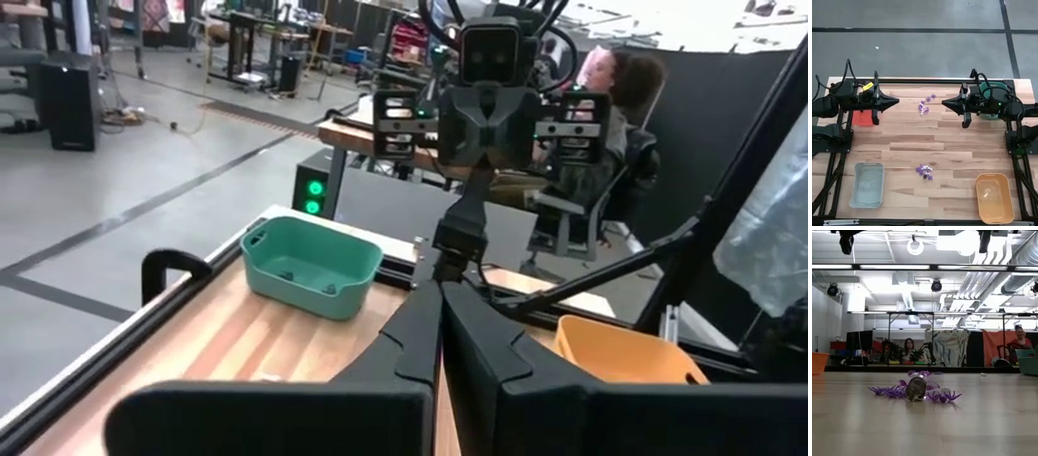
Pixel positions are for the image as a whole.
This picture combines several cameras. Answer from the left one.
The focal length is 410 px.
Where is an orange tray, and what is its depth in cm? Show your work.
Location: (627, 356)
Edge pixels: (556, 339), (706, 379)
Size in the image = √((706 - 556)² + (379 - 339)²) = 155 px
Actual size ≈ 22.4 cm
Depth = focal length × actual size / size in the image = 410 × 22.4 / 155 = 59.3 cm
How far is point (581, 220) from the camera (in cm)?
203.3
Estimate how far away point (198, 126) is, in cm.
398.5
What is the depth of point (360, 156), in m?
1.855
